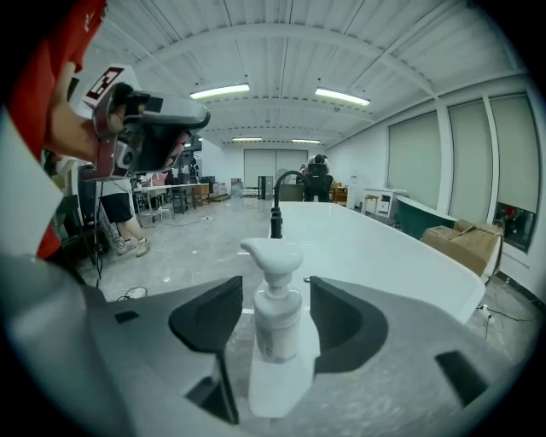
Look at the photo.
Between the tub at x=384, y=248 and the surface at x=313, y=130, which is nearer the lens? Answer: The tub at x=384, y=248.
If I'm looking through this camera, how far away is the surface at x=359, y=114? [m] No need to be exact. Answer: 2.53 metres.
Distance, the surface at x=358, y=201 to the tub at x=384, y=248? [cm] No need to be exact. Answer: 401 centimetres.
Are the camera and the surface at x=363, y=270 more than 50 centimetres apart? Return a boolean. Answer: True
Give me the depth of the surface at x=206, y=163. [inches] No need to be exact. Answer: 238 inches.
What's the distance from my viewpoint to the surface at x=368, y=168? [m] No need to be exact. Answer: 3.33 metres.
